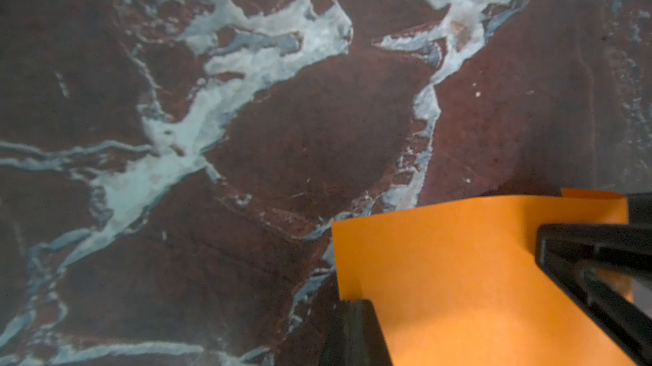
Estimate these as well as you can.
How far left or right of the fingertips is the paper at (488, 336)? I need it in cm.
For the fingers to line up with the paper, the hand should shift 5.0 centimeters to the right.

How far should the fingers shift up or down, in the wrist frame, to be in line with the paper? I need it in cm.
In the gripper frame, the vertical correction needed to align with the paper is 1.5 centimeters down.

